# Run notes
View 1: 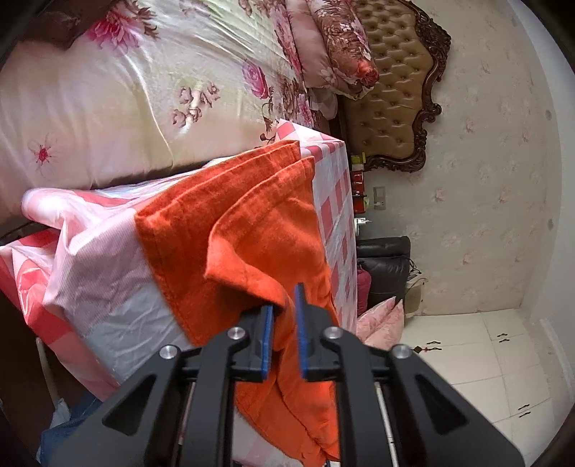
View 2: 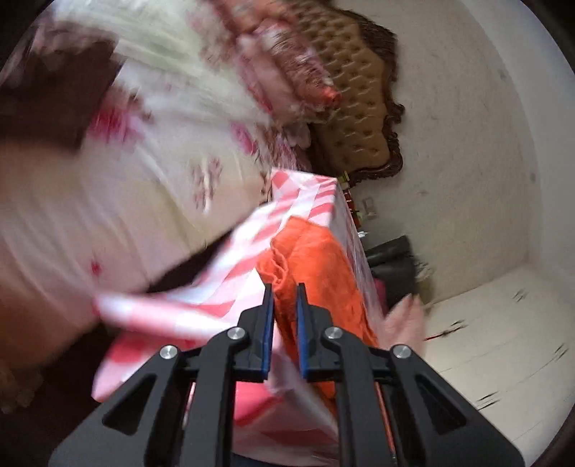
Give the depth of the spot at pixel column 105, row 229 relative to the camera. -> Approx. 20.1cm.
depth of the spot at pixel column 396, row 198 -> Approx. 157.0cm.
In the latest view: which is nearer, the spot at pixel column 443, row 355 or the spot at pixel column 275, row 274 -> The spot at pixel column 275, row 274.
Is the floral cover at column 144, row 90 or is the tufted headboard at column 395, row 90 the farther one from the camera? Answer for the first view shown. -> The tufted headboard.
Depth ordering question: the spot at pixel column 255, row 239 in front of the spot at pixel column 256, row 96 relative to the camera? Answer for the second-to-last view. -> Yes.
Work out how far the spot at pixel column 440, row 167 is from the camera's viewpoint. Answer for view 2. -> Approx. 138.6cm.
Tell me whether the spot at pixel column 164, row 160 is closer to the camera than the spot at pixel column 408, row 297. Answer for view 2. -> Yes.
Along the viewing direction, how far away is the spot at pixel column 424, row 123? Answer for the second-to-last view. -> Approx. 120.6cm.
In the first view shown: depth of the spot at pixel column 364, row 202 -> Approx. 139.7cm.
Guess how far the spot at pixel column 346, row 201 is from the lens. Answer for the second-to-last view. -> Approx. 49.5cm.
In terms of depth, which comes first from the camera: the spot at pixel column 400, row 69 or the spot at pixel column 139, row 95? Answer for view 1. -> The spot at pixel column 139, row 95.
